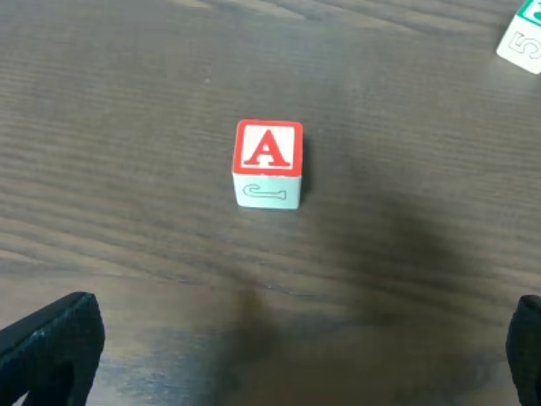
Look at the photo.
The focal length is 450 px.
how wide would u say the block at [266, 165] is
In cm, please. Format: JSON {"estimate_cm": 3}
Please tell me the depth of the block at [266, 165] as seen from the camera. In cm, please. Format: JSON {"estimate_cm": 19}
